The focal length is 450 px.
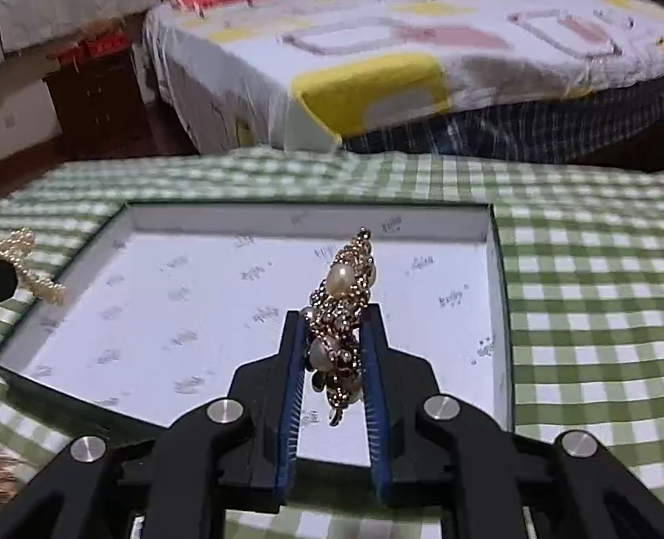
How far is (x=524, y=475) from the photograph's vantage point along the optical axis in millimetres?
70

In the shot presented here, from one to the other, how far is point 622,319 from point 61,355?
39.9 centimetres

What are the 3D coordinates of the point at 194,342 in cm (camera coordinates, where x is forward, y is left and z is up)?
(29.4, 9.3, -5.1)

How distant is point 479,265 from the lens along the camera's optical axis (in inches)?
12.44

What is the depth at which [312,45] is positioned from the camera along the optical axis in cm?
66.2

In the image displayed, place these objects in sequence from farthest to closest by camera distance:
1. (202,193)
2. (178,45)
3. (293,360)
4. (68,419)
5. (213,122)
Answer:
(178,45), (213,122), (202,193), (68,419), (293,360)

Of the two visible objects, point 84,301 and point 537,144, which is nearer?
point 84,301

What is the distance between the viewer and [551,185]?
1.383ft

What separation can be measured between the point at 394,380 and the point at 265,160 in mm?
454

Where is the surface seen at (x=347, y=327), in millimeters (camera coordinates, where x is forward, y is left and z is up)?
(123, -4, -16)

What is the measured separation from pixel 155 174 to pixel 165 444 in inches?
19.49

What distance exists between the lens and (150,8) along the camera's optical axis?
1931 mm

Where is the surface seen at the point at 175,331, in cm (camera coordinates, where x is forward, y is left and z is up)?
(30.4, 11.0, -4.5)

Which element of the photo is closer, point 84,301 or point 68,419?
point 68,419

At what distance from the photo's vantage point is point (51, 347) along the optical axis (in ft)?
0.98

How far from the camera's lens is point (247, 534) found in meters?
0.19

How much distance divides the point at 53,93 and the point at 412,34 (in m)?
1.85

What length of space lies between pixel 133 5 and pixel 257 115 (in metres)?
1.93

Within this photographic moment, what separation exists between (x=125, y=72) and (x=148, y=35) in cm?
22.0

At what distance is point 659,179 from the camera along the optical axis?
0.40m

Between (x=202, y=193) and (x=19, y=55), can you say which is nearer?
(x=202, y=193)

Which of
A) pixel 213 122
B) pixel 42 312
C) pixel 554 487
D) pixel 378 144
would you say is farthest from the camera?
pixel 213 122

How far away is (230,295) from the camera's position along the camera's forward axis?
328 mm
